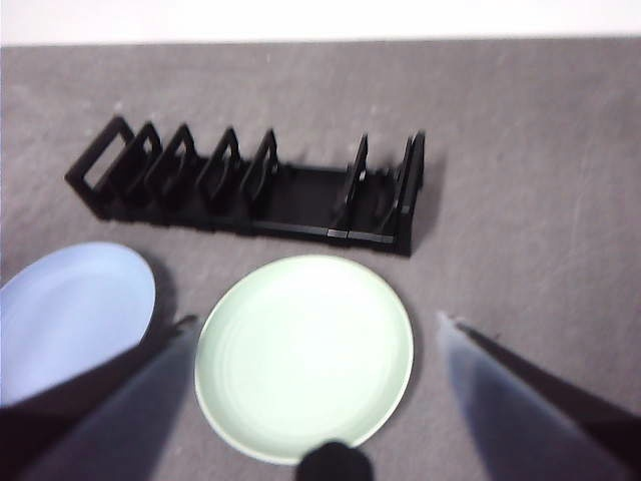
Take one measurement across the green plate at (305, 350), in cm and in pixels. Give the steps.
Actual span ≈ 20.9 cm
Opposite edges: (195, 388), (410, 326)
Span in the image = √((410 − 195)² + (388 − 326)²) = 224 px
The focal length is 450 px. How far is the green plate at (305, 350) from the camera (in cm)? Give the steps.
Depth = focal length × actual span ÷ span in the image = 450 × 20.9 ÷ 224 = 42.0 cm
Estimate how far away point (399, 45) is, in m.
0.738
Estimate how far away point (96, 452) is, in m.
0.079
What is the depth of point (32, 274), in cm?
51.6
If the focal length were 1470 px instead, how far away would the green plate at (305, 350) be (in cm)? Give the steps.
Depth = focal length × actual span ÷ span in the image = 1470 × 20.9 ÷ 224 = 137.2 cm
